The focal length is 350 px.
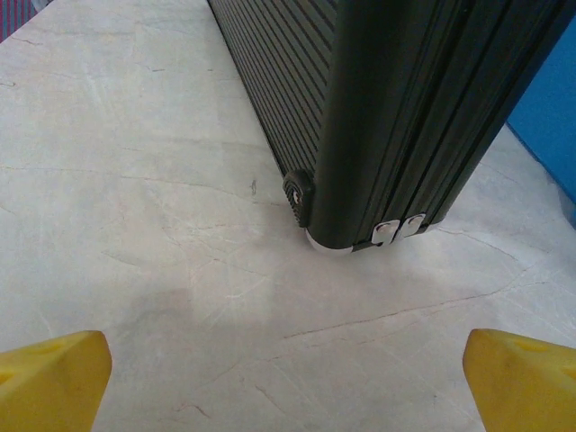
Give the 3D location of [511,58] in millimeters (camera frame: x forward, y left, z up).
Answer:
(88, -57, 40)

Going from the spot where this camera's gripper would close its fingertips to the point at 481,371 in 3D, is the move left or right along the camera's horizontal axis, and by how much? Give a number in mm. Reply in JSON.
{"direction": "right", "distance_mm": 48}

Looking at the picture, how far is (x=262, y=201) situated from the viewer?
18.6 cm

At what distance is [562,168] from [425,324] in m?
0.127

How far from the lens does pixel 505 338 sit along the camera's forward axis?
8.2 cm

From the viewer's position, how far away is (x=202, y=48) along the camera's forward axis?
0.279 meters

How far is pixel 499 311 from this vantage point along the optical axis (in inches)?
5.99

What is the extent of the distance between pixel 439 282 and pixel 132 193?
0.522 ft

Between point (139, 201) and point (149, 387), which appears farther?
point (139, 201)

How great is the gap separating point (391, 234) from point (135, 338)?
112mm

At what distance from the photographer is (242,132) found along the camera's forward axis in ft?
0.715

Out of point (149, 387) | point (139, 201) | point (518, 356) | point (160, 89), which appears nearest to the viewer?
point (518, 356)

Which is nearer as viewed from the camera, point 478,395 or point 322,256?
point 478,395

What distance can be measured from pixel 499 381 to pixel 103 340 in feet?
0.319

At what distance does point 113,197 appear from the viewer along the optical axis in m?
0.185

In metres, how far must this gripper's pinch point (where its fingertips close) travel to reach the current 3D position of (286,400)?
0.049

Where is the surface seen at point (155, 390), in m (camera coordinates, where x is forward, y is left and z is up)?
(0.130, 0.047, -0.064)

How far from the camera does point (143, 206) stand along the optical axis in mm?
182

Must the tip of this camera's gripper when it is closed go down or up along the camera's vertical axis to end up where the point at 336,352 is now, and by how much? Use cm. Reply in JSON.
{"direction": "down", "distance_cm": 1.9}

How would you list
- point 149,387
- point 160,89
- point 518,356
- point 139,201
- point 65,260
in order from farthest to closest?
point 160,89 → point 139,201 → point 65,260 → point 149,387 → point 518,356

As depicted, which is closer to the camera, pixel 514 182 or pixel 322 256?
pixel 322 256

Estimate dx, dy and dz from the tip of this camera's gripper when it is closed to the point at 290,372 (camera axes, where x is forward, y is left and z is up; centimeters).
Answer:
(4.2, -0.2, -2.4)

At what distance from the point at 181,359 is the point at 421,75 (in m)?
0.127

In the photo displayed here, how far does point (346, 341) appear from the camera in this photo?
143 millimetres

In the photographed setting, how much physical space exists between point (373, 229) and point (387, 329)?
0.143 feet

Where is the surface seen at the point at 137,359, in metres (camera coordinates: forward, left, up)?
(0.136, 0.057, -0.055)

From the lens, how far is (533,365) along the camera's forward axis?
2.73 inches
